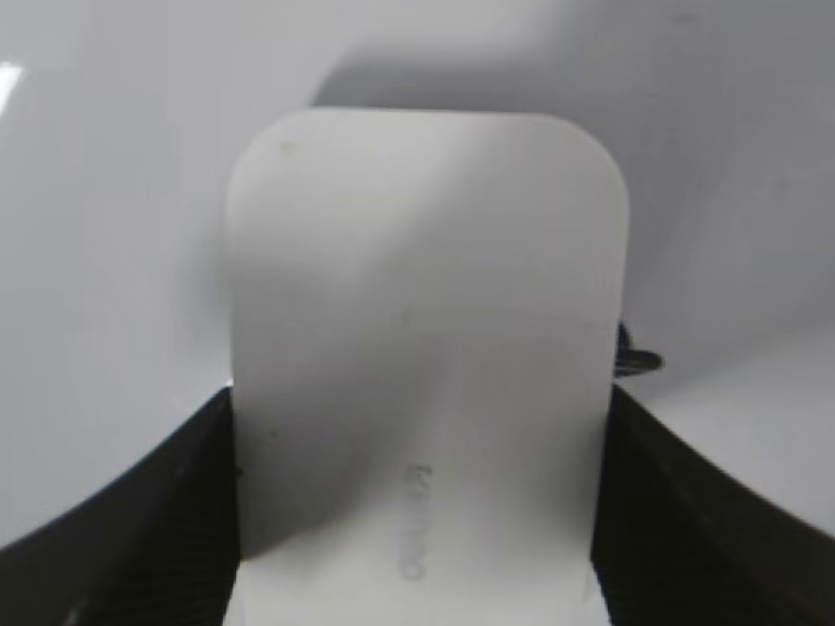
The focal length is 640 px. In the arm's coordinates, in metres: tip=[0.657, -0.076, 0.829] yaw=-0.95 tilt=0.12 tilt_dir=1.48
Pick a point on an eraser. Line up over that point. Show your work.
Eraser: at (420, 326)
Going straight down, the gripper lands at: (414, 423)
Offset right in the image ≈ 0.003 m
Offset up in the image ≈ 0.028 m
Image right, in the arm's axes = (cos(yaw), sin(yaw)) = (cos(-0.95), sin(-0.95)) = (0.582, -0.813)
Image up, in the arm's axes = (-sin(yaw), cos(yaw)) = (0.813, 0.582)
Move = offset right × image right + offset up × image up = 0.003 × (0.582, -0.813) + 0.028 × (0.813, 0.582) = (0.025, 0.014) m
Goal = tip + move = (0.657, -0.076) + (0.025, 0.014) = (0.682, -0.062) m
Length of the move = √(0.025² + 0.014²) = 0.029 m
Lined up before the move (within 0.02 m)? 0.029 ≥ 0.02, so no
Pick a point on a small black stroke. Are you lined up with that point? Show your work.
Small black stroke: at (636, 355)
Going straight down, the gripper lands at: (414, 423)
Offset right in the image ≈ 0.052 m
Offset up in the image ≈ -0.003 m
Image right, in the arm's axes = (cos(yaw), sin(yaw)) = (cos(-0.95), sin(-0.95)) = (0.582, -0.813)
Image up, in the arm's axes = (-sin(yaw), cos(yaw)) = (0.813, 0.582)
Move = offset right × image right + offset up × image up = 0.052 × (0.582, -0.813) + (-0.003) × (0.813, 0.582) = (0.028, -0.044) m
Goal = tip + move = (0.657, -0.076) + (0.028, -0.044) = (0.685, -0.120) m
Length of the move = √(0.028² + (-0.044)²) = 0.052 m
Lined up (within 0.02 m)? 0.052 ≥ 0.02, so no
